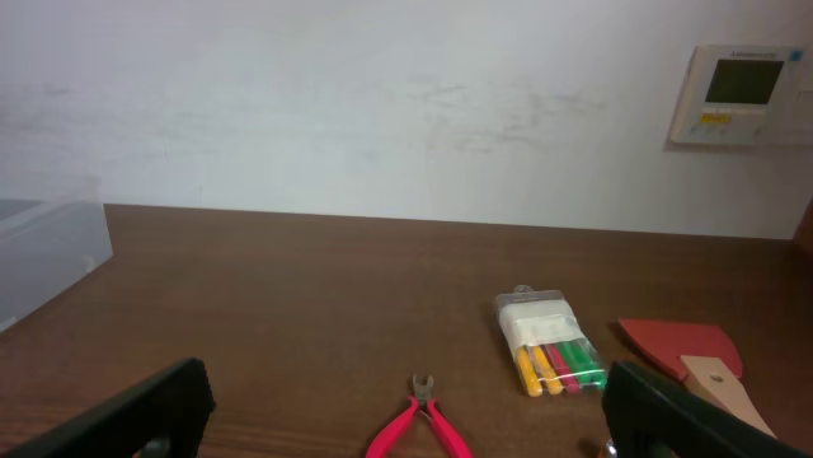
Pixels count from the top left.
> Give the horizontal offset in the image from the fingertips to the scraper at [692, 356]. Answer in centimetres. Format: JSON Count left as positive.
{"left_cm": -25.2}
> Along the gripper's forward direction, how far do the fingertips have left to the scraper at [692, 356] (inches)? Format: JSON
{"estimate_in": 8.2}
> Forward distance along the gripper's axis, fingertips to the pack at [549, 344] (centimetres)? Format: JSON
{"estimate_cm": 20.3}
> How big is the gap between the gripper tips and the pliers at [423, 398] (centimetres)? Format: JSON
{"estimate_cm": 24.0}
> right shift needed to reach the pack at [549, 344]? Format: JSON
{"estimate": true}
